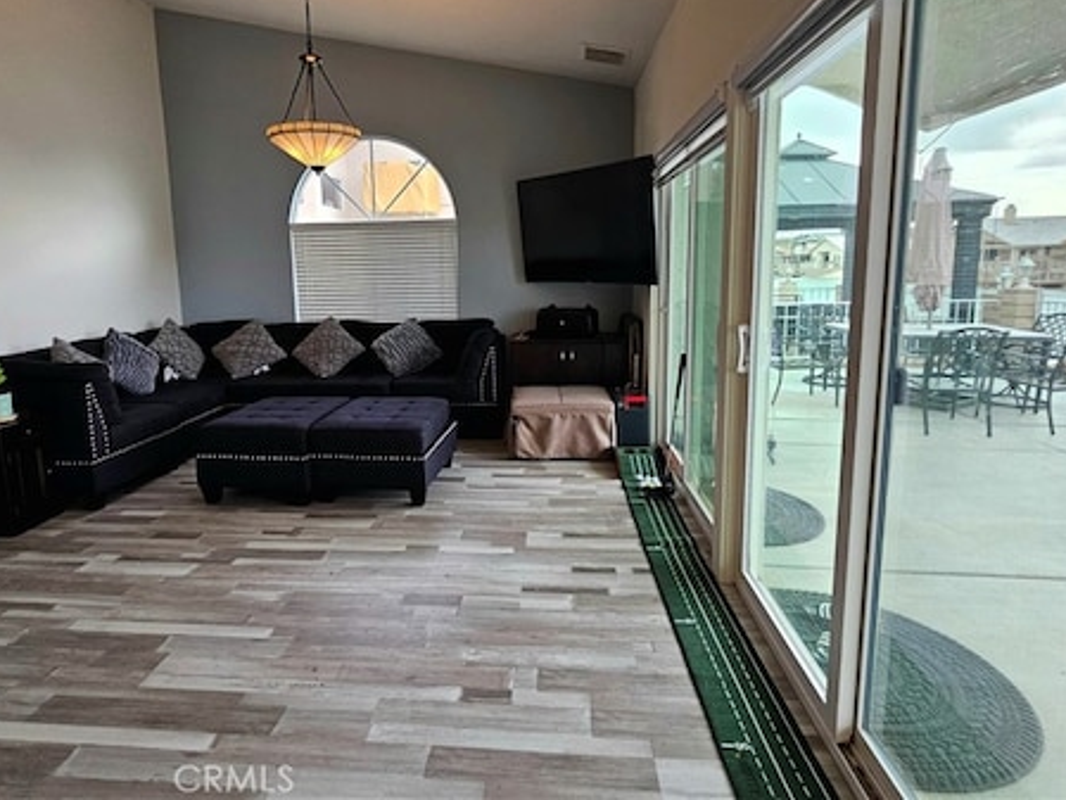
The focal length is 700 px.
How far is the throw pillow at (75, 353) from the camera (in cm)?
442.2
